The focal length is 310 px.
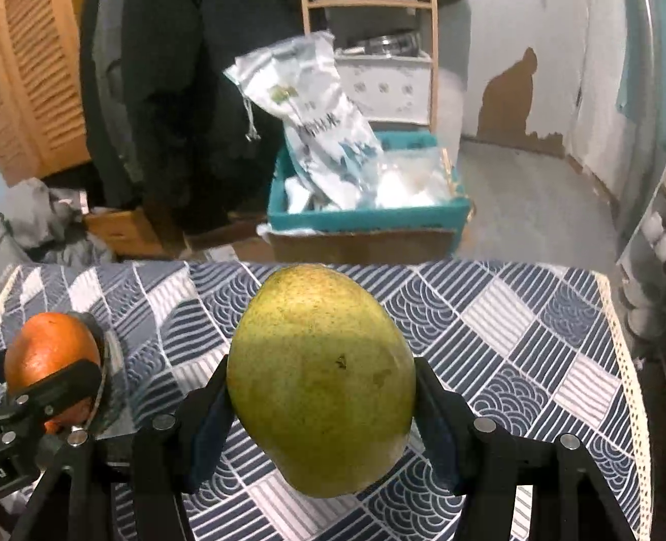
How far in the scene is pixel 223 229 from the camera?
839 millimetres

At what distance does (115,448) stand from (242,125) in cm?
62.3

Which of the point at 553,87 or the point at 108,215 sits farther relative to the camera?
the point at 553,87

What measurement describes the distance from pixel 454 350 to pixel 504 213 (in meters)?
0.953

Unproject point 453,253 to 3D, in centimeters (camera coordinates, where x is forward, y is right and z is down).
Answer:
(58.6, 23.8, -3.5)

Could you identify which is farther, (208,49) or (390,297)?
(208,49)

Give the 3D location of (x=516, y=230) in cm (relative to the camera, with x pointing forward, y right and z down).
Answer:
(99.1, 66.5, -15.1)

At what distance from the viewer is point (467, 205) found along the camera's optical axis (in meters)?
0.493

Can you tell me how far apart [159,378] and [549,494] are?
336 millimetres

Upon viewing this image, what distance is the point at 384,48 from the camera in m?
0.645

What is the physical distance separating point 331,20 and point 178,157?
23.83 inches

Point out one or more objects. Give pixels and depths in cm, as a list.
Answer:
- yellow-green mango (321, 381): 7.5 cm

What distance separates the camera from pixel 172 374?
28.7 centimetres

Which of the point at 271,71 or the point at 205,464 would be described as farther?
the point at 271,71

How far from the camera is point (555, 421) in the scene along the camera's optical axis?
0.791ft

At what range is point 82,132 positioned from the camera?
0.587 metres

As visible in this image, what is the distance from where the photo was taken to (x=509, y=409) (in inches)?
10.42

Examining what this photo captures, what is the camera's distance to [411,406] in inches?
3.52
